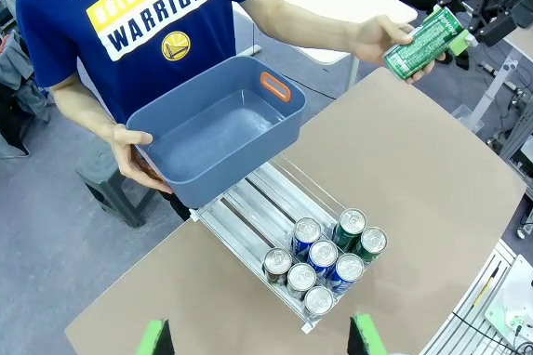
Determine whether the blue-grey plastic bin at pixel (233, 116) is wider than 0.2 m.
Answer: Yes
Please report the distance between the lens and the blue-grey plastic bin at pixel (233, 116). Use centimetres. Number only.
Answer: 65.3
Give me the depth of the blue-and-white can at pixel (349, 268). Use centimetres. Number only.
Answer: 57.9
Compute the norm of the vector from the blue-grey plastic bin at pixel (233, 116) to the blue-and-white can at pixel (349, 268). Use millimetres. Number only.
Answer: 369
